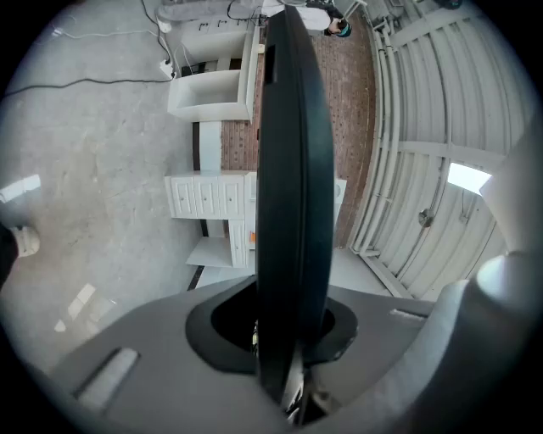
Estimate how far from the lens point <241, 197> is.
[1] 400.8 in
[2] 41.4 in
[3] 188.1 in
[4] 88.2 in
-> 2
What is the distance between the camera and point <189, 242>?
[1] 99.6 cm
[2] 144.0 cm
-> 2
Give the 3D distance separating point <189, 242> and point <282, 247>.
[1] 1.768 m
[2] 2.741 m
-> 1
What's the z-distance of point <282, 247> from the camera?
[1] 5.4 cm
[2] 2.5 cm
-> 1
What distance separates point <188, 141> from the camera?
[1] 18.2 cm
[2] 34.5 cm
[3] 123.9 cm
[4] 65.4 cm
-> 3
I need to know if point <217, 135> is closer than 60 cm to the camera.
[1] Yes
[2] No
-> 2
